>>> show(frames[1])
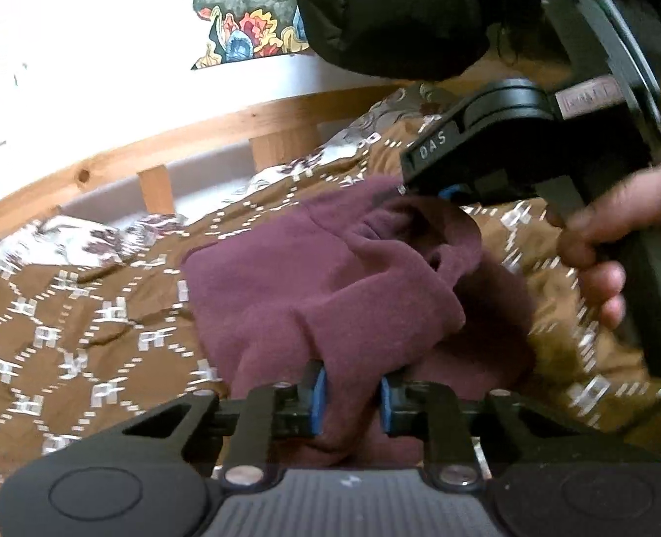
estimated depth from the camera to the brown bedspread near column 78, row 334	12.3 in
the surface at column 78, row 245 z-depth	16.9 in
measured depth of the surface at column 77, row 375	11.0 in
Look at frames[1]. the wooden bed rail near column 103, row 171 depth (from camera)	17.8 in
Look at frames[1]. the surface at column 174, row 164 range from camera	20.5 in
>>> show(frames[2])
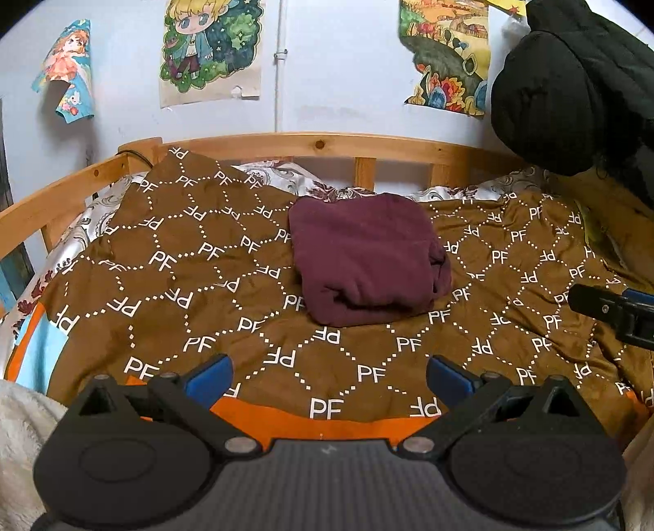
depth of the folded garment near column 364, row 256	15.3 in
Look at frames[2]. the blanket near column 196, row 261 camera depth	14.9 in
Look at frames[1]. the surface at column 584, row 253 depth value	4.8 in
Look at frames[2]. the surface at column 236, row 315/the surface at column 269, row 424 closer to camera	the surface at column 269, row 424
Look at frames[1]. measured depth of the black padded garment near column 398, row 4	12.4 in
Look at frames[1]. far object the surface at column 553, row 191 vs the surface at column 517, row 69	the surface at column 517, row 69
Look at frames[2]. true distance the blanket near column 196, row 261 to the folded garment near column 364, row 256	8.7 in
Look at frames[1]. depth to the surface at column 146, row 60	18.6 in
